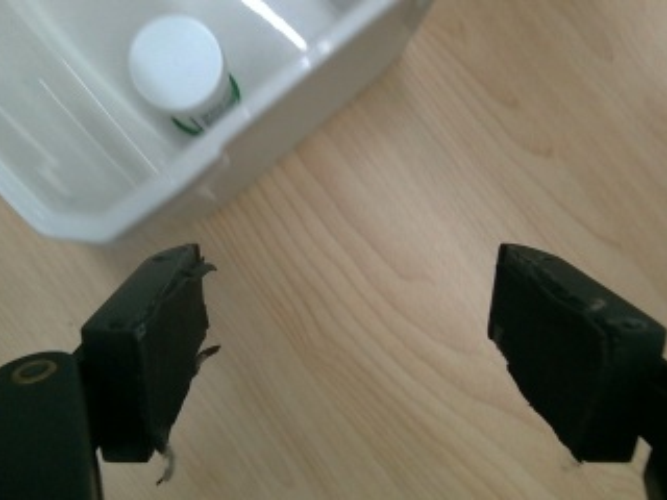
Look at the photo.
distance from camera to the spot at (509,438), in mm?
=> 256 millimeters.
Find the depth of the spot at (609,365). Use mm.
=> Its depth is about 68 millimeters.
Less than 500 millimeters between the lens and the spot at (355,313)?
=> yes
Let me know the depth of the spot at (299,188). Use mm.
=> Roughly 246 millimeters.
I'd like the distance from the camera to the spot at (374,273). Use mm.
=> It's roughly 249 millimeters from the lens.
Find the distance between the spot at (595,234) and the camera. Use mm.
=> 254 millimeters from the camera.
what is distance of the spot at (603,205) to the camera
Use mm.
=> Approximately 253 millimeters.
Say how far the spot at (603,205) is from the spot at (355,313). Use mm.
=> About 148 millimeters.
